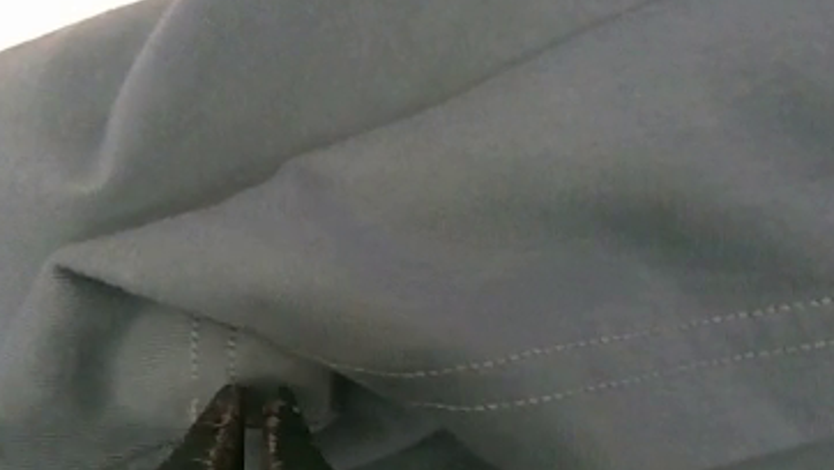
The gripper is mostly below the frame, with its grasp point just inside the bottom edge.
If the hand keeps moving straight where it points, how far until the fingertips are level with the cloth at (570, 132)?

The cloth at (570, 132) is 23 mm ahead.

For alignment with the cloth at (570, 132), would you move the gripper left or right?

For the cloth at (570, 132), it's right.

